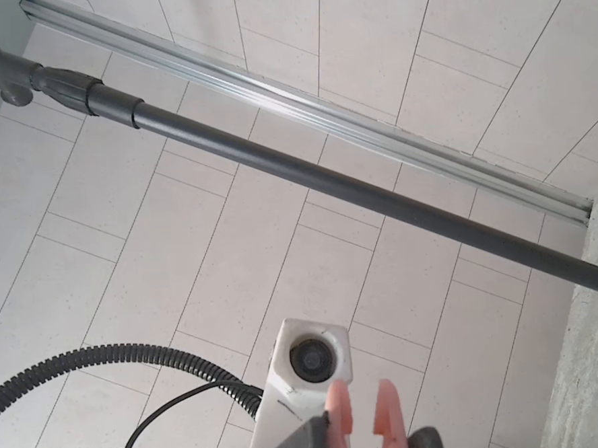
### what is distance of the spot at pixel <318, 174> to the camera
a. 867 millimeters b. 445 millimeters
b

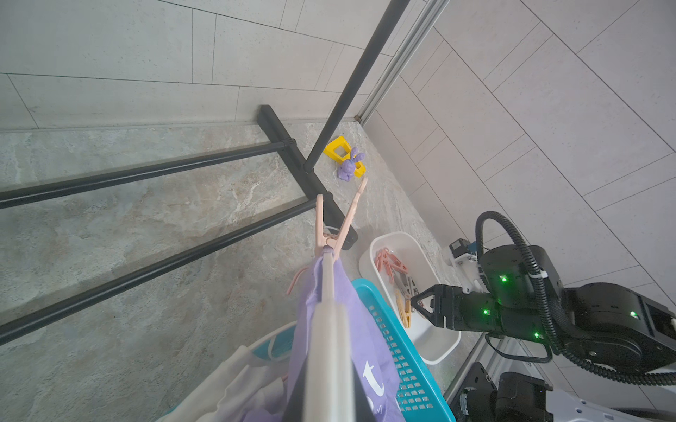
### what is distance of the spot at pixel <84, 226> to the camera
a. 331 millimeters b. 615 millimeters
a

